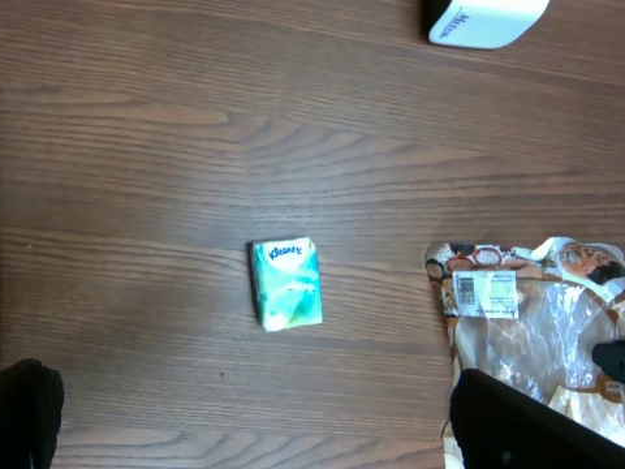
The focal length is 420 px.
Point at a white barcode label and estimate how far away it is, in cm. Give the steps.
Location: (486, 293)
Edges: (455, 295), (517, 295)
Apparent size = 517 - 455 = 62 px
Physical size ≈ 5.9 cm
Distance = focal length · physical size / apparent size = 420 · 5.9 / 62 = 40.0 cm
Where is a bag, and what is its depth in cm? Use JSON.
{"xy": [529, 345], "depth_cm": 39.9}
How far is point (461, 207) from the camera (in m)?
0.412
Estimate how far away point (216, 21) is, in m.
0.382
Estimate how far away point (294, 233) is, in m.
0.388
